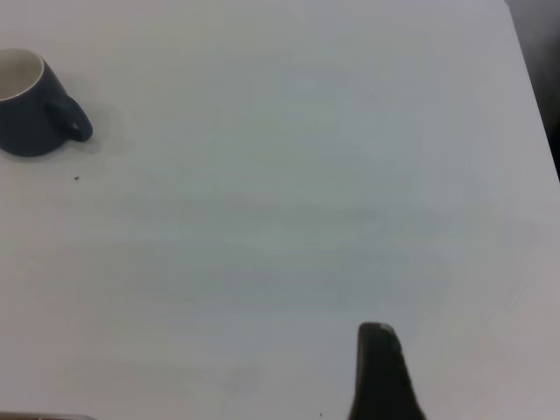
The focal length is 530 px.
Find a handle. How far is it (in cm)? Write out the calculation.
Position in the image: (66, 114)
Edge pixels: (54, 98), (86, 139)
Size in pixels = √((86 - 54)² + (139 - 98)²) = 52 px
Real size ≈ 5.7 cm
Distance from the camera = focal length · real size / size in pixels = 530 · 5.7 / 52 = 58.1 cm
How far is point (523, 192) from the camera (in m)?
0.555
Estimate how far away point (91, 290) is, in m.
0.505
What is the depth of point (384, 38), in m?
0.682
